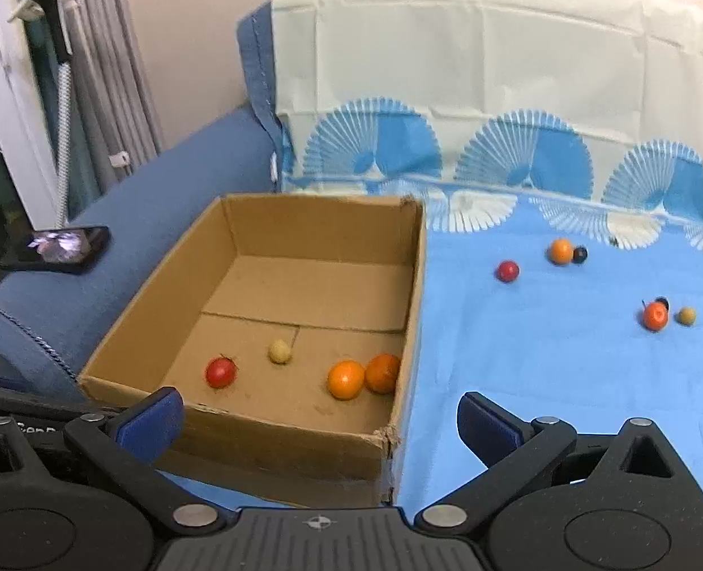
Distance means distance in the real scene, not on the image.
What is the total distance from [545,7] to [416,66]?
0.278 meters

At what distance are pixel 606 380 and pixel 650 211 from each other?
46.7cm

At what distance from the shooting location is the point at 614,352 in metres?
0.460

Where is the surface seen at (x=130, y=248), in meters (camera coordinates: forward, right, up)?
(0.466, -0.269, 0.046)

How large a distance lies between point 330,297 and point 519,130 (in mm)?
477

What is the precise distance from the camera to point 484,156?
0.737 m

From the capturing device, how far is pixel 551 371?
1.490 feet

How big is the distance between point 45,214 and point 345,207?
3.322ft

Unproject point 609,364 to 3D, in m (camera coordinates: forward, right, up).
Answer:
(0.447, 0.321, -0.094)

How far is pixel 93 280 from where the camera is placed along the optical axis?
41.3 centimetres

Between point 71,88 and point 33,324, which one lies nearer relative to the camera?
point 33,324

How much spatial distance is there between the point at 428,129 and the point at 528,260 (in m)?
0.308

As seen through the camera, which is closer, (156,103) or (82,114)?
(82,114)

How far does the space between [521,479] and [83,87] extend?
3.397 feet

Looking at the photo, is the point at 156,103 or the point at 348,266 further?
the point at 156,103

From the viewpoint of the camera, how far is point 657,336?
1.527 ft

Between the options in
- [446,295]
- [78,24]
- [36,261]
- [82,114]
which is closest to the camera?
[36,261]

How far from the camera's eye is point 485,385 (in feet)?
1.481

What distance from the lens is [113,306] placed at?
0.422 m

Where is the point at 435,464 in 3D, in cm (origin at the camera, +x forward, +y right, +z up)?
(37.8, 8.3, -17.2)

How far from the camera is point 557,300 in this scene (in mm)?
543

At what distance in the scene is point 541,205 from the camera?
28.31 inches

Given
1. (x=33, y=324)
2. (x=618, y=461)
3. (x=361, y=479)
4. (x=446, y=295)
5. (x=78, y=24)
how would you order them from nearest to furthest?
(x=618, y=461)
(x=361, y=479)
(x=33, y=324)
(x=446, y=295)
(x=78, y=24)
